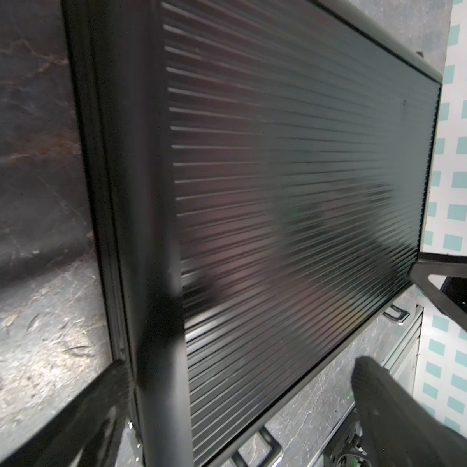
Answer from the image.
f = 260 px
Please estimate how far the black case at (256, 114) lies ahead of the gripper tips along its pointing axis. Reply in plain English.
Approx. 0.056m.
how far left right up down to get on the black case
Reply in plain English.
Needs 0.006m to the right and 0.078m up to point at the black case.
